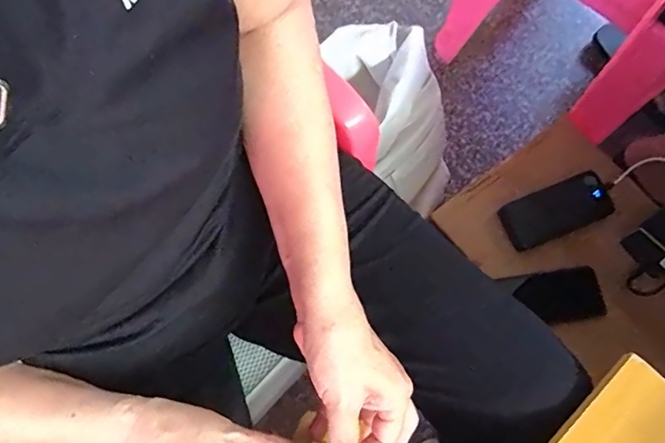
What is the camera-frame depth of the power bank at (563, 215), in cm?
75.2
